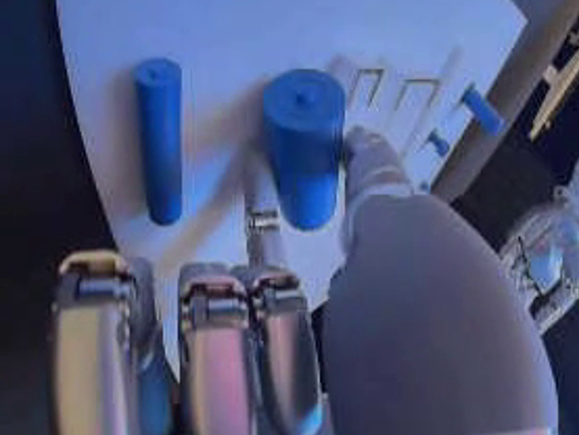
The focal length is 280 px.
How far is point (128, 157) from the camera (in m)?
0.085
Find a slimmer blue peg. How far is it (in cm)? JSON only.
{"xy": [161, 139], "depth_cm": 7.5}
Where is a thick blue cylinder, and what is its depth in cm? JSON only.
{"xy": [304, 143], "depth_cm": 10.3}
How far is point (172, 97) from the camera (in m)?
0.070
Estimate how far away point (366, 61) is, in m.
0.134
